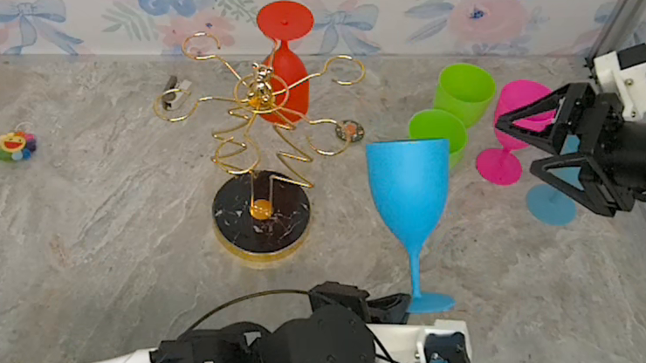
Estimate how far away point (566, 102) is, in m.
0.565
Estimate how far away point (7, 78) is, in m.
1.217
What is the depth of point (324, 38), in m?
1.244
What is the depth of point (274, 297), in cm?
52.3
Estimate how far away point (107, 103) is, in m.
1.173
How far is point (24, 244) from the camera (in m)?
0.989
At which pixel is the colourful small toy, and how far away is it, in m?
(17, 146), 1.085 m
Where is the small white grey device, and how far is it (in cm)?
(175, 86), 116.7 cm
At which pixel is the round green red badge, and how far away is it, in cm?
(352, 133), 112.2 cm
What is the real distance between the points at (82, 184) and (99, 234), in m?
0.099
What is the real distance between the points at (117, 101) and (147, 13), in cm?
17.0
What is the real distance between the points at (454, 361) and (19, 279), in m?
0.665
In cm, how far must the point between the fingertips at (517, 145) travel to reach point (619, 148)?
11.1
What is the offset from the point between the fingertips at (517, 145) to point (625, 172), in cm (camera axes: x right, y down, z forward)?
4.9, 2.0, -10.3
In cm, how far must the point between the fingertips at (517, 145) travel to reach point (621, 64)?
11.9
